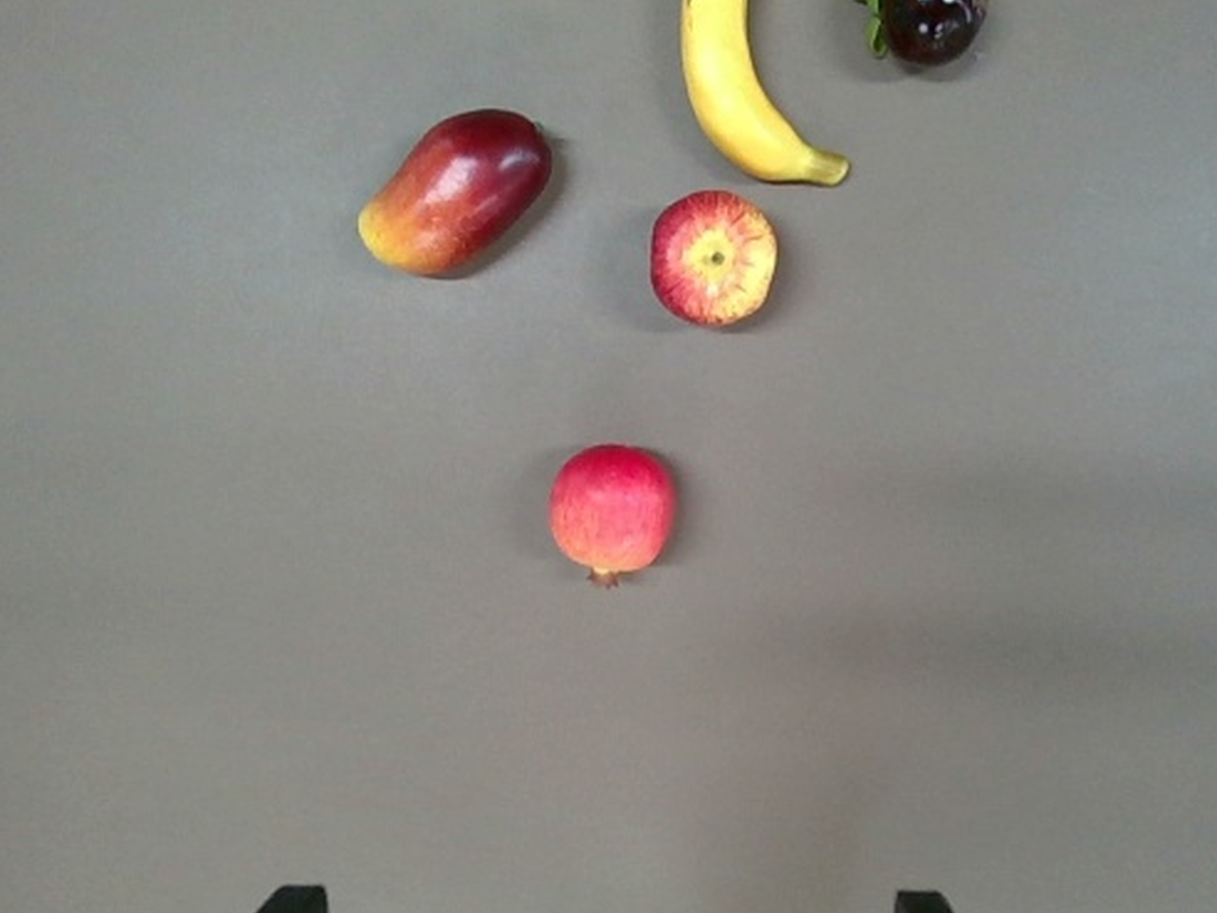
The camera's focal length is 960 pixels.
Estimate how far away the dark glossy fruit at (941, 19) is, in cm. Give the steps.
Physical span ≈ 5.4 cm
Edge pixels: (879, 19), (983, 19)
Span in pixels = 983 − 879 = 104 px
Depth = focal length × physical span ÷ span in pixels = 960 × 5.4 ÷ 104 = 49.8 cm
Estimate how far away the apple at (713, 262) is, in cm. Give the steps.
Physical span ≈ 7.1 cm
Edge pixels: (713, 191), (713, 325)
Span in pixels = 325 − 191 = 134 px
Depth = focal length × physical span ÷ span in pixels = 960 × 7.1 ÷ 134 = 50.9 cm
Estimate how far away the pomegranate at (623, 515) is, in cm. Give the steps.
Physical span ≈ 7.2 cm
Edge pixels: (550, 515), (671, 515)
Span in pixels = 671 − 550 = 121 px
Depth = focal length × physical span ÷ span in pixels = 960 × 7.2 ÷ 121 = 57.1 cm
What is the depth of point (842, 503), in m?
0.62
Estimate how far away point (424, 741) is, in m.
0.68
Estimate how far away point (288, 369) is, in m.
0.62
